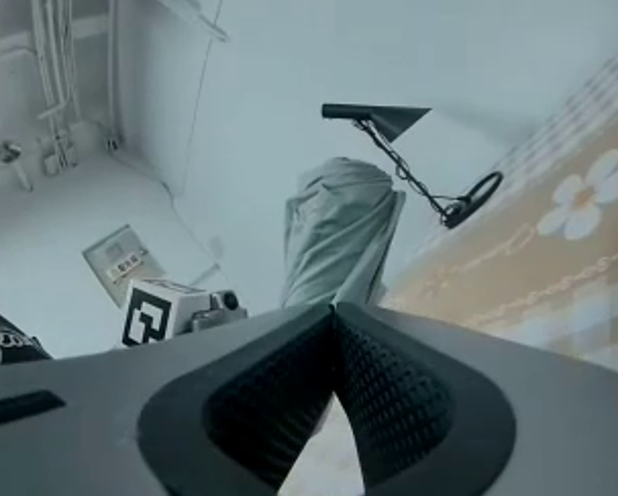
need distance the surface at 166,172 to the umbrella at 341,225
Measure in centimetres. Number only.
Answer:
271.5
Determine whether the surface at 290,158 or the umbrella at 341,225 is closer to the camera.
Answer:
umbrella at 341,225
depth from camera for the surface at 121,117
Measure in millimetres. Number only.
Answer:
2456
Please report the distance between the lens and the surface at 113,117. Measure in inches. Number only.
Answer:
94.6
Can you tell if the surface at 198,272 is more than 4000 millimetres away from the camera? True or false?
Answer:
false
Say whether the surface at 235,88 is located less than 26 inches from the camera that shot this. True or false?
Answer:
false
